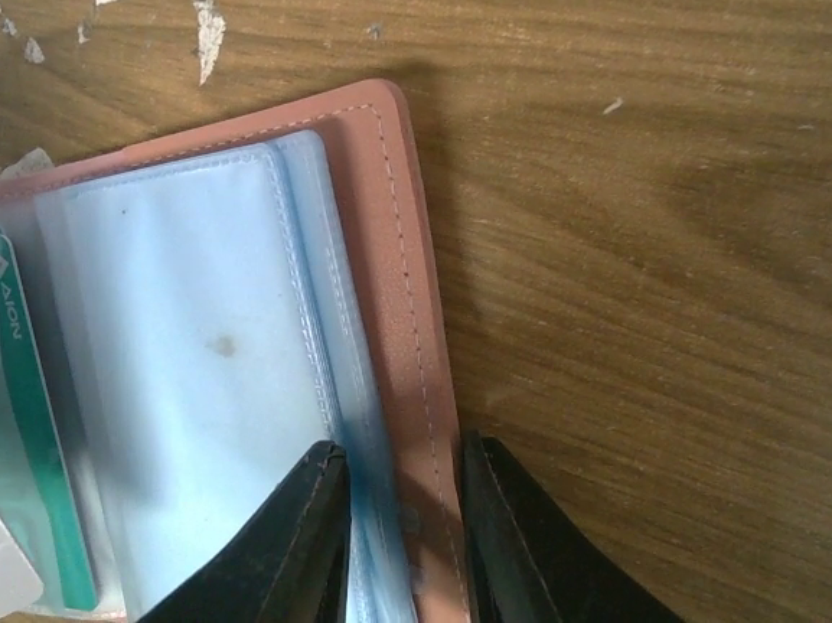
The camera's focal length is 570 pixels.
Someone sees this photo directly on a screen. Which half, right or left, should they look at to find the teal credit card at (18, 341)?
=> left
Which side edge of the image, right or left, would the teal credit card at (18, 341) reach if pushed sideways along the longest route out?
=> right
